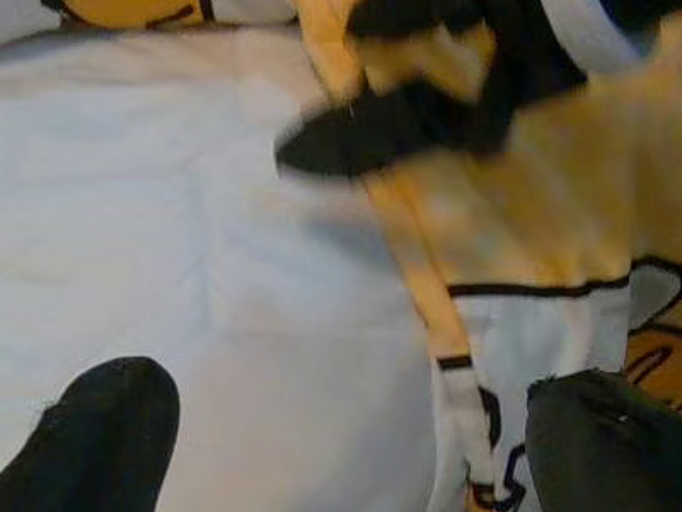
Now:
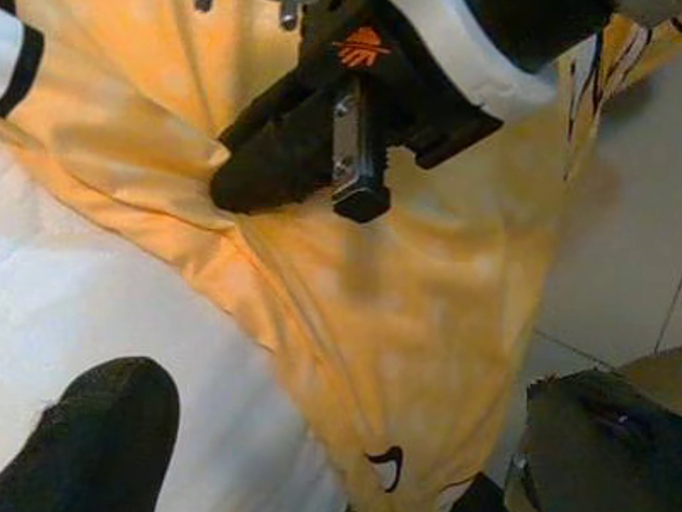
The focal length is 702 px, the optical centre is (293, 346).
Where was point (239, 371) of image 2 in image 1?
[368, 457]
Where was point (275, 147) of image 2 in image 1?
moved
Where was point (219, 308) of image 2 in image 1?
[353, 401]
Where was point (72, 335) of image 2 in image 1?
[231, 416]
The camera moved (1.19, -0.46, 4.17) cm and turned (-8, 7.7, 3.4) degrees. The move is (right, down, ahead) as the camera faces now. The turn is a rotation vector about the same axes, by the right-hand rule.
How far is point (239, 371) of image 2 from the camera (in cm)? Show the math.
Match in image 1: (368, 457)
Lens distortion: small
Corrected for the turn = (368, 457) rotated by (8, -7.7, -3.4) degrees = (276, 356)
Shift in x = 276 - 239 = 37 px
Pixels from centre = 276 - 293 = -17 px
Depth = (focal length · move right - pixels from centre · move ahead) / shift = (702 · 1.19 - (-17) · 4.17) / 37 = (835.38 - (-70.89)) / 37 = 906.27 / 37 = 24.5 cm
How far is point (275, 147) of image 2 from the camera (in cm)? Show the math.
Match in image 1: it moved, so can't triangulate
Depth by eye ≈ 21.1 cm
